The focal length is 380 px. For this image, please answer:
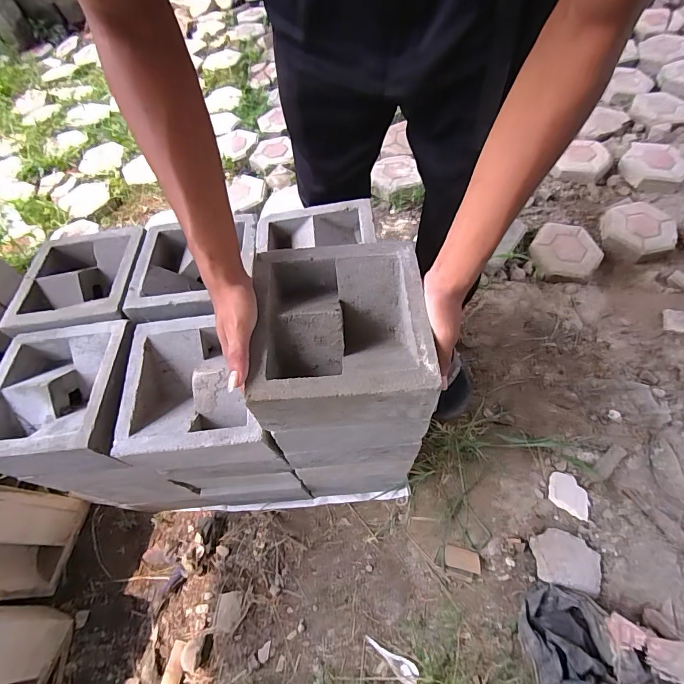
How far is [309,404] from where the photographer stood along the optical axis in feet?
1.300

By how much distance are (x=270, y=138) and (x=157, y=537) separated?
4.938ft

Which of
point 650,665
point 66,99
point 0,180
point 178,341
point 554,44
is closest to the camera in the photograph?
point 554,44

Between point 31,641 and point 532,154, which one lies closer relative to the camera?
point 532,154

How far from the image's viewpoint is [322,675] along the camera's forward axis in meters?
0.738

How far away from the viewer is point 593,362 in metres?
1.063

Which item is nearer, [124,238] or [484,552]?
[124,238]

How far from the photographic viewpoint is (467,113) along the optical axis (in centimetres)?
47.0

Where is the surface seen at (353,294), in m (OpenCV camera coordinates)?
(0.015, -0.059, 0.478)

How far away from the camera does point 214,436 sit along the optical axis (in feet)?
1.611

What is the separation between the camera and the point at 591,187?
1.335 meters

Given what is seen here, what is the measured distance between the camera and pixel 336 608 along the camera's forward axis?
2.613 feet

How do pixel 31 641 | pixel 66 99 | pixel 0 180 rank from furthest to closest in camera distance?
pixel 66 99, pixel 0 180, pixel 31 641

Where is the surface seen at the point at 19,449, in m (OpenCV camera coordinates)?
(-0.415, 0.139, 0.495)

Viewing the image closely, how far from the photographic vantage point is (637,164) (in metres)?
1.325

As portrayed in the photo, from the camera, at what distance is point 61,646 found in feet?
2.581

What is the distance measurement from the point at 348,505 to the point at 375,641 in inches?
10.06

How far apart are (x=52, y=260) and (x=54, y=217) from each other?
104.7 centimetres

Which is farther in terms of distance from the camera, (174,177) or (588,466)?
(588,466)

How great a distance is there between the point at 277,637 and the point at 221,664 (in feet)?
0.379

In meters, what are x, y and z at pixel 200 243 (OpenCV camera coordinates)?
(-0.148, -0.103, 0.403)

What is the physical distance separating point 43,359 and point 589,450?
1148 millimetres

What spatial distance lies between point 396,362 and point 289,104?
0.436 metres
